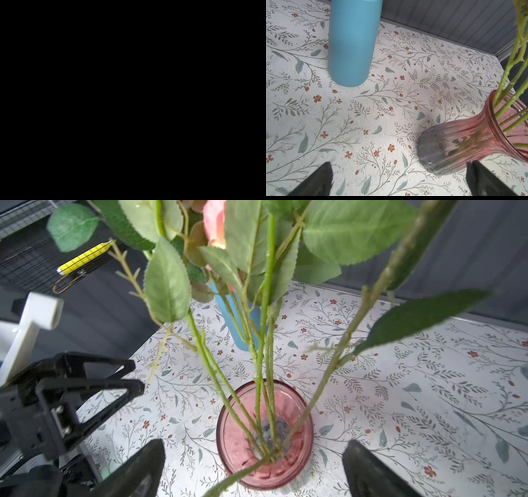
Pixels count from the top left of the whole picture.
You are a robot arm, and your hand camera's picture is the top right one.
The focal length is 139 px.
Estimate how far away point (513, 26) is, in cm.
66.9
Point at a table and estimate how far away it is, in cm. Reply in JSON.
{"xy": [266, 116], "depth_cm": 26.2}
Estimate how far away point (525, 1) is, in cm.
12.1
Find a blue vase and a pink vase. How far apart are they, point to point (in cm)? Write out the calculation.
Blue vase: pixel (352, 36), depth ≈ 23.1 cm
Pink vase: pixel (455, 143), depth ≈ 24.2 cm
Offset in the image plane ≈ 24.5 cm
Depth offset = 24.2 - 23.1 = 1.1 cm
Total distance = √(offset in the image plane² + depth offset²) = √(24.5² + 1.1²) = 24.5 cm
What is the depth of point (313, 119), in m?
0.290
